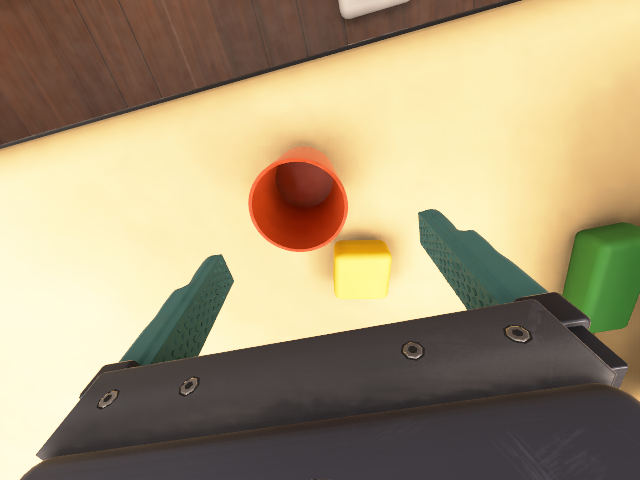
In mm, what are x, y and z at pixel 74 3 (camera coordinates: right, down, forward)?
(-740, -713, 806)

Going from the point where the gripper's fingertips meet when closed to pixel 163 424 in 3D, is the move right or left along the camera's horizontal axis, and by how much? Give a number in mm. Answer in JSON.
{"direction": "left", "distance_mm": 32}

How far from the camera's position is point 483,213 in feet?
0.96

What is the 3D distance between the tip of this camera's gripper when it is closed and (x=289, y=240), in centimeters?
7.0

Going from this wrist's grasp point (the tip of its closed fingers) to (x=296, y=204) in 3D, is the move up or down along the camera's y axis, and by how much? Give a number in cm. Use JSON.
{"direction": "up", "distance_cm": 4.2}

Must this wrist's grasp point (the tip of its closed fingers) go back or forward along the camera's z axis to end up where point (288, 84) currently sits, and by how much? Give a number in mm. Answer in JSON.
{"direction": "forward", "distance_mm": 88}

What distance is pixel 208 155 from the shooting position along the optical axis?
0.26m

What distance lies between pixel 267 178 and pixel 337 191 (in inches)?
2.39

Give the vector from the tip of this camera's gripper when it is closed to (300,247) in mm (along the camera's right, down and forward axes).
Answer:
(-15, 1, 59)

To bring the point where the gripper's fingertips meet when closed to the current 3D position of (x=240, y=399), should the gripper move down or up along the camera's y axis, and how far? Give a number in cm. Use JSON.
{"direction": "down", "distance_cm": 2.8}

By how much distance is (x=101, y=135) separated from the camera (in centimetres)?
26.1

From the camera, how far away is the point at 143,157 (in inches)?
10.42

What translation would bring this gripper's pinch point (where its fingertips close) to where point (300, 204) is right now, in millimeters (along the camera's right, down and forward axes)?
(-20, -42, 125)

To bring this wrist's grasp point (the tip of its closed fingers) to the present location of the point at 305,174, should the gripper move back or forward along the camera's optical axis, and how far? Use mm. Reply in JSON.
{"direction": "forward", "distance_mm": 111}

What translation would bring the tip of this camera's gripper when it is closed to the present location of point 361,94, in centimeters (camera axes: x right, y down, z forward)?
(3.7, -13.5, 8.7)

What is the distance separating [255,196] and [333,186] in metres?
0.09

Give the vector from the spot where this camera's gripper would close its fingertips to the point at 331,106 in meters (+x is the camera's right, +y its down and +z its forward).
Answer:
(0.010, -0.127, 0.091)

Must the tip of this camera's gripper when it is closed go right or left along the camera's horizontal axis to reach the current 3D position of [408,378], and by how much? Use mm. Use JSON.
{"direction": "right", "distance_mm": 17}

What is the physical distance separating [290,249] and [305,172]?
0.301 feet

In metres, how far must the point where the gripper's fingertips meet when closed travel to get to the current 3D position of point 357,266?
0.13
